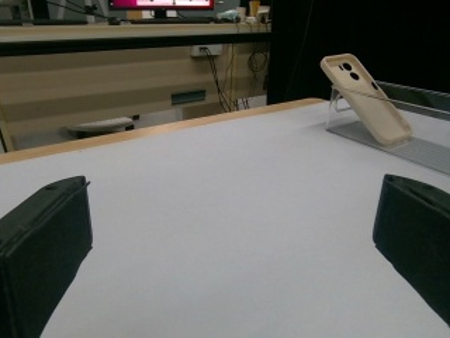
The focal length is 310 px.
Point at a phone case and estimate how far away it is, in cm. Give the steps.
Pixel: (383, 120)
Opposite edges: (332, 55), (400, 141)
Size in pixels = sqrt((400 - 332)^2 + (141 - 55)^2) = 110 px
True size ≈ 17.2 cm
Distance = focal length * true size / size in pixels = 310 * 17.2 / 110 = 48.5 cm
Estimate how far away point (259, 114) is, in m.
0.586
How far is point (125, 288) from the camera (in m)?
0.215
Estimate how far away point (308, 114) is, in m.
0.584
